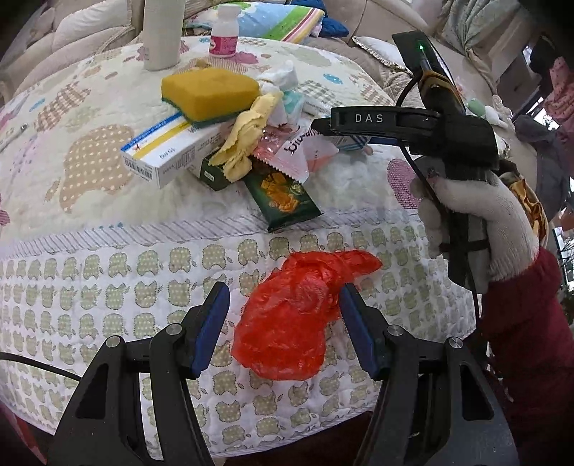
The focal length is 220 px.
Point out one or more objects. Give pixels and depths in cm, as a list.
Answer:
- yellow cloth (244,143): 15.3 cm
- yellow sponge (210,95): 13.2 cm
- pink wrapper (297,151): 16.5 cm
- crumpled red plastic bag (290,315): 11.7 cm
- green snack packet (283,197): 17.6 cm

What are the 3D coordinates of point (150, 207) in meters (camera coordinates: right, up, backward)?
(-0.109, 0.022, -0.155)

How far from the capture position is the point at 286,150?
167 mm

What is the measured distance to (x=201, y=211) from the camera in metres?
0.166

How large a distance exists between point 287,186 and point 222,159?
0.059m

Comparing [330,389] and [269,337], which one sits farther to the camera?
[330,389]

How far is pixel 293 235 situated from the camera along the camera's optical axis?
18.0 centimetres

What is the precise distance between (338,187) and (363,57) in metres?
1.229

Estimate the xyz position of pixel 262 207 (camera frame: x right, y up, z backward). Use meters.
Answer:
(-0.017, 0.021, -0.169)

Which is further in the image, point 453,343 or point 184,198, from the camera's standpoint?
point 184,198

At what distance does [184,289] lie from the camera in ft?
0.456

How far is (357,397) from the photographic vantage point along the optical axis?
136 millimetres

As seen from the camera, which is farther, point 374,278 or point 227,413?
point 374,278

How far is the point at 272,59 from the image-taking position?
0.321 meters

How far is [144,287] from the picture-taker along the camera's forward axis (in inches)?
5.13

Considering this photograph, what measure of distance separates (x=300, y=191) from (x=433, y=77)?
0.476 feet

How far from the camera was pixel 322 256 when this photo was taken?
0.476ft

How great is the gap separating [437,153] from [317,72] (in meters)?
0.347
